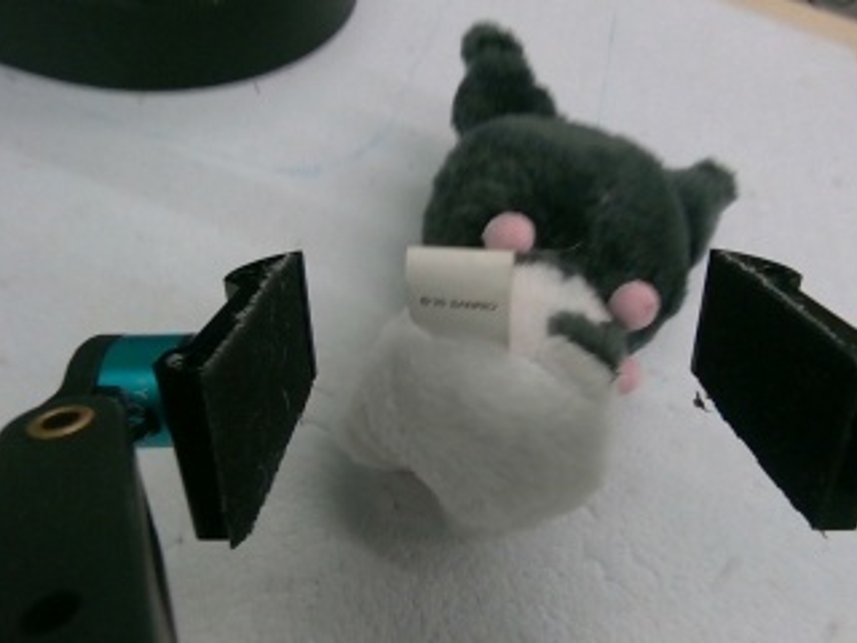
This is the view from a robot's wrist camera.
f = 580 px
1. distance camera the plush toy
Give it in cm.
approximately 10 cm
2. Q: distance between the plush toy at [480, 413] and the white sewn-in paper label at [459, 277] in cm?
approximately 2 cm
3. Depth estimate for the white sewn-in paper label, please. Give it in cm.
approximately 9 cm
